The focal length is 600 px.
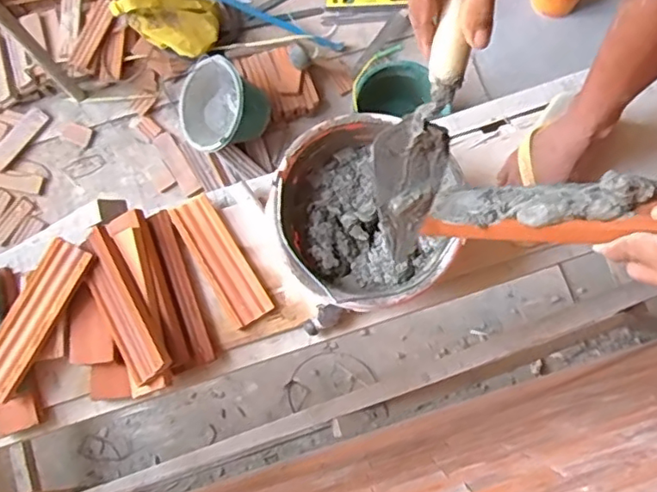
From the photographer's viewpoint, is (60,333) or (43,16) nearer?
(60,333)

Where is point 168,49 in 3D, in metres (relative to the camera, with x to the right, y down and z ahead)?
(-0.524, -0.644, 1.961)

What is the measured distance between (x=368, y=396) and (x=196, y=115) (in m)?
1.066

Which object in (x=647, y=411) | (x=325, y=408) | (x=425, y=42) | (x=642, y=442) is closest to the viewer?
(x=425, y=42)

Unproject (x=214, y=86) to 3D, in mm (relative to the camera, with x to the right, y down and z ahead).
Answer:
(-354, -498, 1866)

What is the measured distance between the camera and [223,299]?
0.861 metres

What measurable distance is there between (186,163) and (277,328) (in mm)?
1220

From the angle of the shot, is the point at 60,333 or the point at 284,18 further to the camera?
the point at 284,18

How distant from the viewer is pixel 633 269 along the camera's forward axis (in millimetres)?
440

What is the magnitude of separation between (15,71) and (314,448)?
4.978ft

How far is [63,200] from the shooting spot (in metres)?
1.940

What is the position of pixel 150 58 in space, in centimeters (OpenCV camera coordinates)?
(-58.5, -61.5, 197.0)

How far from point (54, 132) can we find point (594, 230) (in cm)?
190.6

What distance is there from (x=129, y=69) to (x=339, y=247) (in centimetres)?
149.9

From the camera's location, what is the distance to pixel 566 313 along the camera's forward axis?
3.490ft

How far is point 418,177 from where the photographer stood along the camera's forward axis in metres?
0.543

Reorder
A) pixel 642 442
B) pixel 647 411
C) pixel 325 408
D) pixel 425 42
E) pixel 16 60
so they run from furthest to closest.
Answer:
1. pixel 16 60
2. pixel 325 408
3. pixel 647 411
4. pixel 642 442
5. pixel 425 42

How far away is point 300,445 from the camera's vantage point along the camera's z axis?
1.790 m

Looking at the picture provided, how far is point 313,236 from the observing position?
0.782 metres

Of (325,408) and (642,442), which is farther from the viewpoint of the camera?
(325,408)

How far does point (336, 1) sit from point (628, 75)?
5.004ft

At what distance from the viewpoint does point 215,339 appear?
0.850 metres

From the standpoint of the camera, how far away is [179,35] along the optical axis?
182.8 cm
